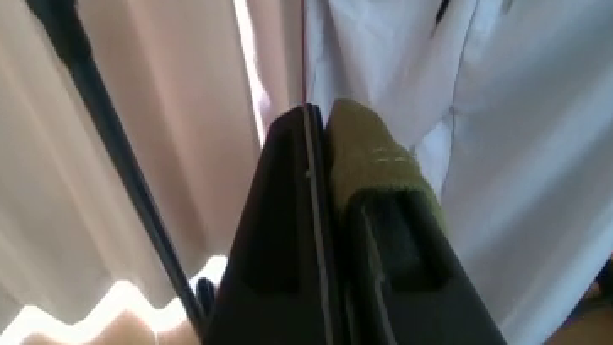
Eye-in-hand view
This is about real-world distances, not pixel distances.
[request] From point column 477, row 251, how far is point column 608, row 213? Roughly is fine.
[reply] 22 centimeters
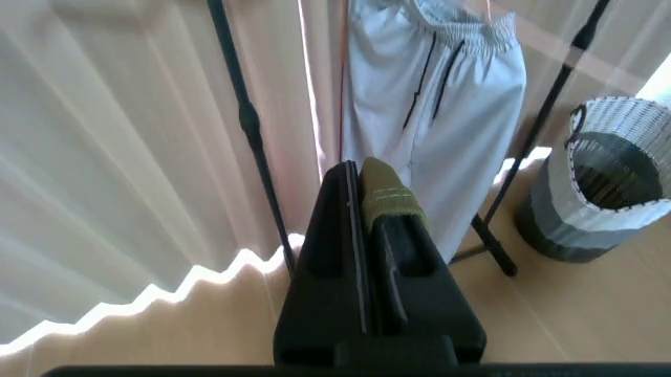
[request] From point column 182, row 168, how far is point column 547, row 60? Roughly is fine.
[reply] 110 centimeters
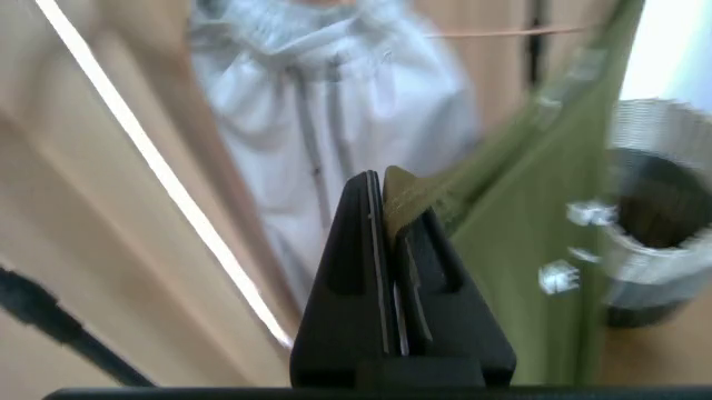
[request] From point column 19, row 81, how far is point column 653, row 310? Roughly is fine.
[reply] 125 centimeters
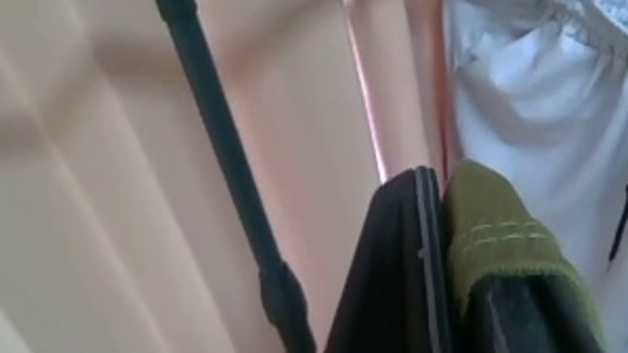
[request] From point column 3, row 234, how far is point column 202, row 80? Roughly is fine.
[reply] 31 centimeters
